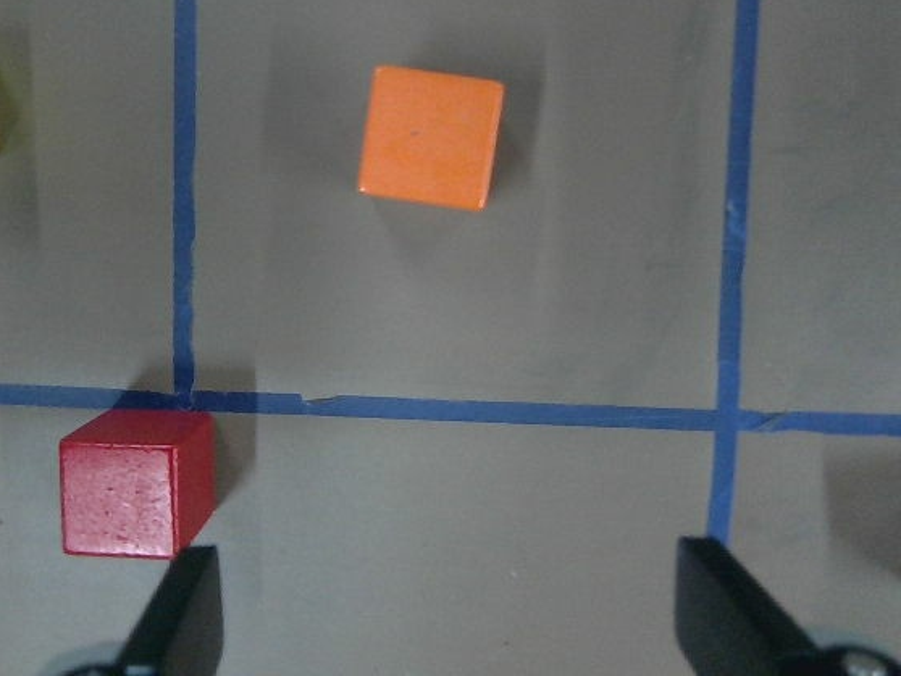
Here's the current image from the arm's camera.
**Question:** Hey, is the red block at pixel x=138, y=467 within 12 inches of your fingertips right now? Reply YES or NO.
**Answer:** YES

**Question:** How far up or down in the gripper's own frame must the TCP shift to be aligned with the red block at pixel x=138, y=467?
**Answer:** down 1.1 inches

